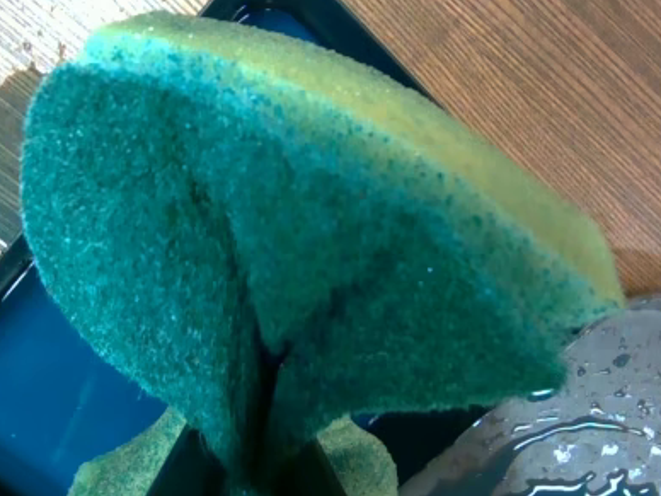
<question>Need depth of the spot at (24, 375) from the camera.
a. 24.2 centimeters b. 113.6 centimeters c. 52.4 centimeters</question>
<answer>a</answer>
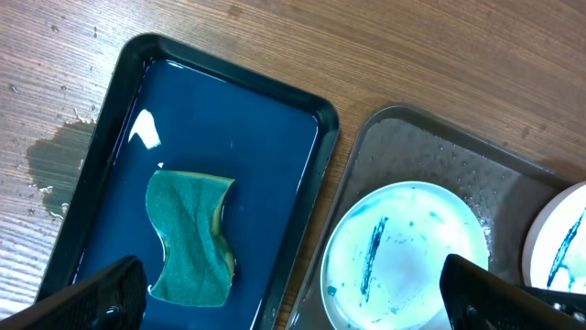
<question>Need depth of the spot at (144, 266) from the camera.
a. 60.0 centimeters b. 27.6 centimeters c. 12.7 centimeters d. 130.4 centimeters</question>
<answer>b</answer>
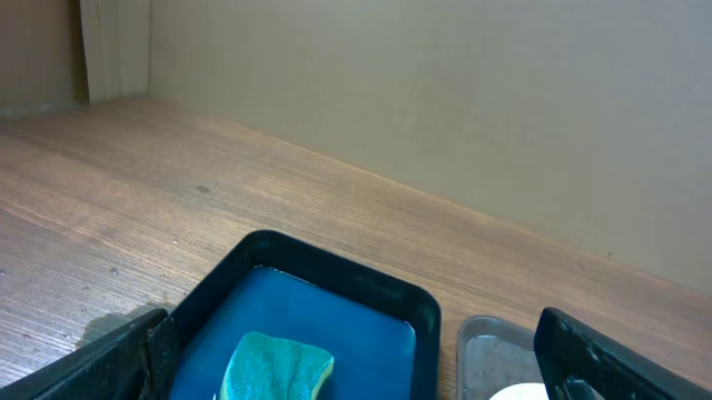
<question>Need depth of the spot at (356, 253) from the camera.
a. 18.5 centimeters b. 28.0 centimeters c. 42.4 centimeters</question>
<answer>c</answer>
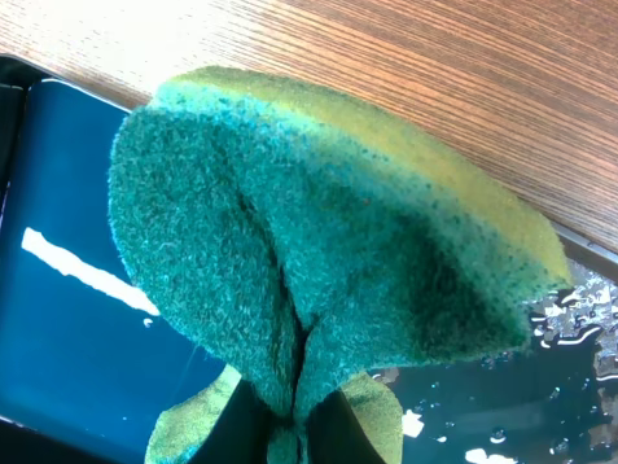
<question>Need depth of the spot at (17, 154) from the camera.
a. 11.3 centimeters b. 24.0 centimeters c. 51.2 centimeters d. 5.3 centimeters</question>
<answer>b</answer>
